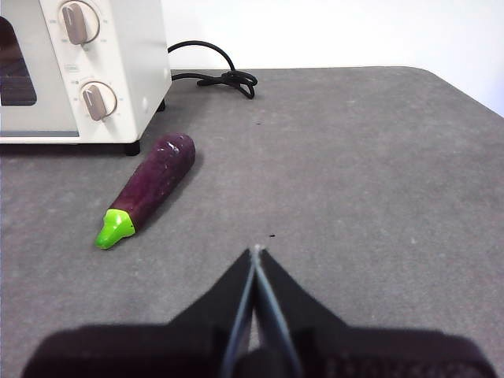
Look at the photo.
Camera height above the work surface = 0.213 m
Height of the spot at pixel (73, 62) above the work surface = 0.117 m
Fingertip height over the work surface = 0.117 m
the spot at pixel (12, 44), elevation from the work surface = 0.133 m
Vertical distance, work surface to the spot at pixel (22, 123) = 0.050 m
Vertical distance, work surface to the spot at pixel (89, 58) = 0.121 m
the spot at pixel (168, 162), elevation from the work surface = 0.034 m
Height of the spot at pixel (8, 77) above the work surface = 0.100 m
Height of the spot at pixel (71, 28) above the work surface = 0.149 m
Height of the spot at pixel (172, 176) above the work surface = 0.023 m
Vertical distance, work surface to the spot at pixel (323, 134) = 0.000 m
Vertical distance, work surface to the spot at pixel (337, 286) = 0.000 m
